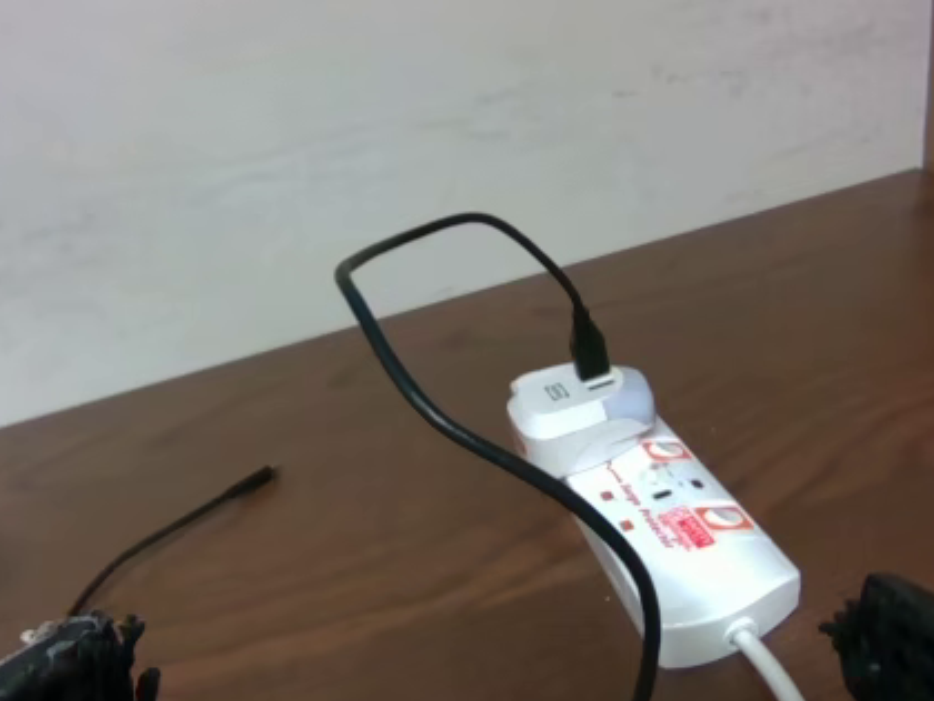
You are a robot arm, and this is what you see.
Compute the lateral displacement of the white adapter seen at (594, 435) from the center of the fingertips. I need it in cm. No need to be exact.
Right: 6 centimetres
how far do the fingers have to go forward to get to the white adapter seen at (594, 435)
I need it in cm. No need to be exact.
Approx. 23 centimetres
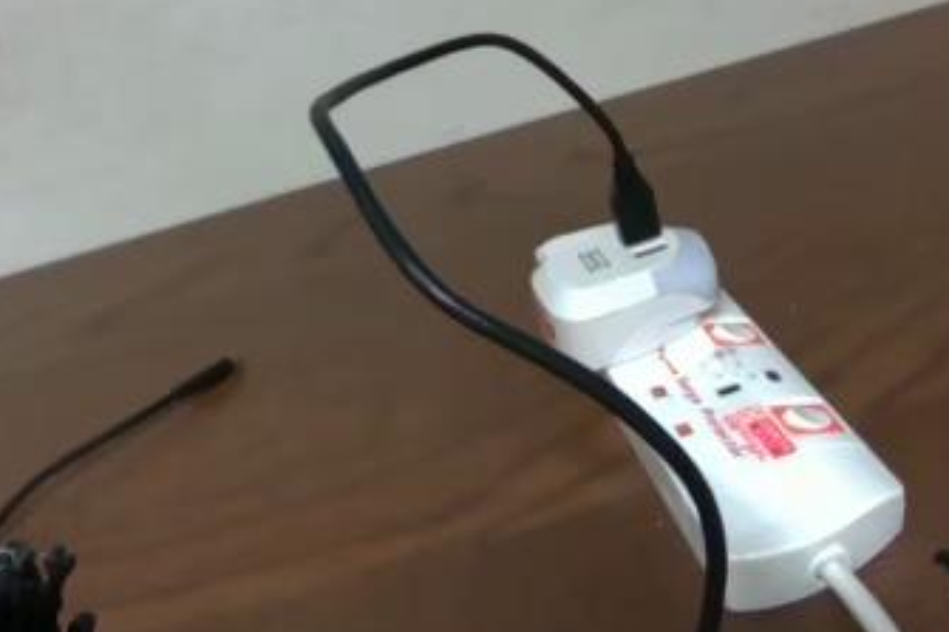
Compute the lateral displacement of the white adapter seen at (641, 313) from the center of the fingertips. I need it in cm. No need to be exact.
Right: 6 centimetres
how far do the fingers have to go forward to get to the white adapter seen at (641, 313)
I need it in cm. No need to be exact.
Approx. 24 centimetres
